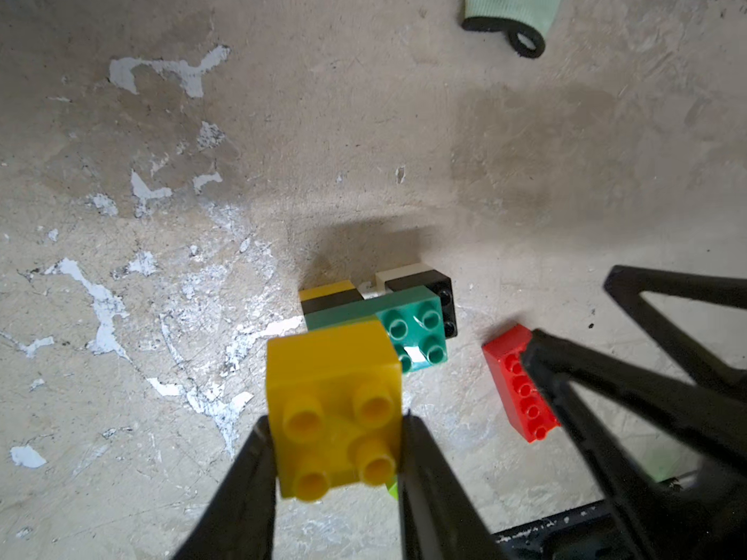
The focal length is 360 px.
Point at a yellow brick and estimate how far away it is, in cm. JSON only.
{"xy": [331, 369], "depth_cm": 8.5}
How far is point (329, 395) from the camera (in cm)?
8.4
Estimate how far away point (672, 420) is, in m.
0.098
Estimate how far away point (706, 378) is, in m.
0.163
